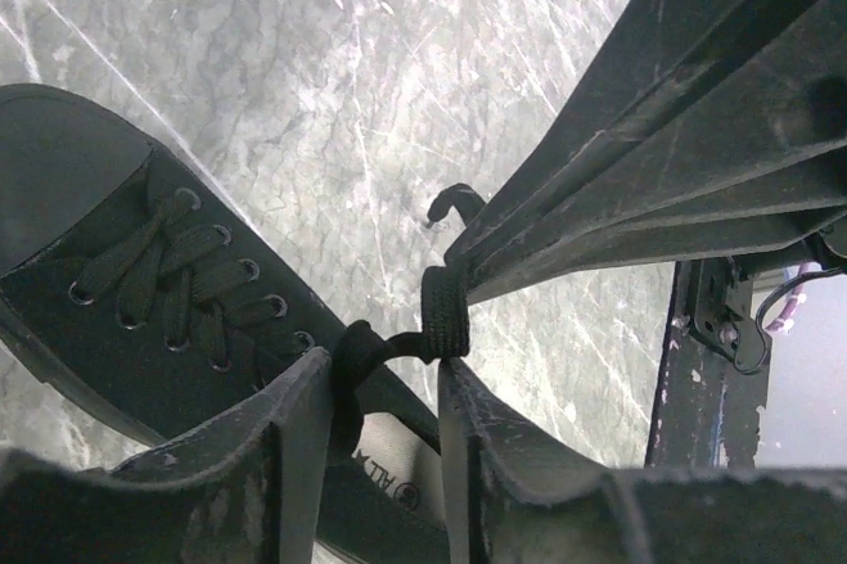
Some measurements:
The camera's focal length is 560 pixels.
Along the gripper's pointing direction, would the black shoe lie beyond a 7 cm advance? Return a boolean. False
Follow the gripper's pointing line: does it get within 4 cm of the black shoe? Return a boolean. False
